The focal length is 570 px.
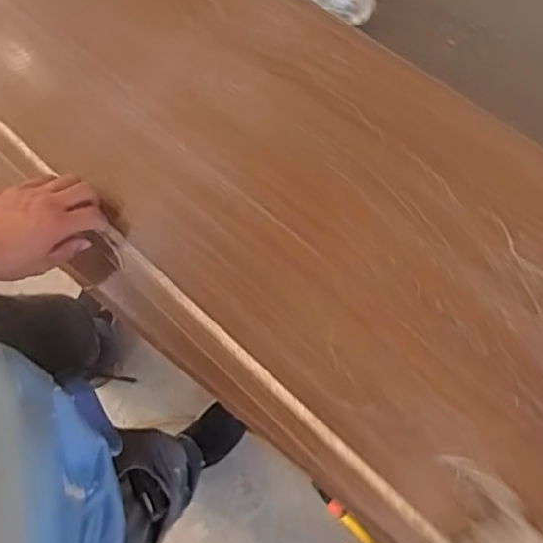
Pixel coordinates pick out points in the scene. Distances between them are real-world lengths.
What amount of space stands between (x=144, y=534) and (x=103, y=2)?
61.0cm

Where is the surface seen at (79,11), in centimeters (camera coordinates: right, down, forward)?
(-25.0, -33.5, 68.5)

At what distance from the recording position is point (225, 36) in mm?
660

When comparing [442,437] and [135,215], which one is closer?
[442,437]

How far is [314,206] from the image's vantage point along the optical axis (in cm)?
62.1

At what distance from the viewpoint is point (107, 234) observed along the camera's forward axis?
63.0 cm

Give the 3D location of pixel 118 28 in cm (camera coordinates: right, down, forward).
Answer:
(-19.6, -30.6, 67.6)

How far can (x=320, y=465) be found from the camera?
0.598 m

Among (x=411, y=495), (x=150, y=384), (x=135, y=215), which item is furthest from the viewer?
(x=150, y=384)

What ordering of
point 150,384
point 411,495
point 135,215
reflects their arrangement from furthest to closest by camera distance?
point 150,384, point 135,215, point 411,495

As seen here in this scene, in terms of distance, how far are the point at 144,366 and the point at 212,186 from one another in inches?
31.76

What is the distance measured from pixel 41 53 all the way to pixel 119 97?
0.128 m

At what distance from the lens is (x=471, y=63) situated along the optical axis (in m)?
0.774

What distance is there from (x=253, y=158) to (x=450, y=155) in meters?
0.218

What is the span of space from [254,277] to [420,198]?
0.642 ft

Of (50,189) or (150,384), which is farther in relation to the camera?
(150,384)

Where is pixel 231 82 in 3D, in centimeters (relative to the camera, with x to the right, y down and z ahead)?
(-4.8, -22.4, 64.9)

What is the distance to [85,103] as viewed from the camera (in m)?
0.664

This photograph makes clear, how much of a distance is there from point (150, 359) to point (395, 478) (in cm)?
87.0

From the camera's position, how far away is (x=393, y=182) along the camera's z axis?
61.4 cm

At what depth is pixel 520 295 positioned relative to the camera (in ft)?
1.926

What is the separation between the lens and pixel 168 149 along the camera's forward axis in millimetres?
647

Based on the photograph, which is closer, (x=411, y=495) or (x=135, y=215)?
(x=411, y=495)
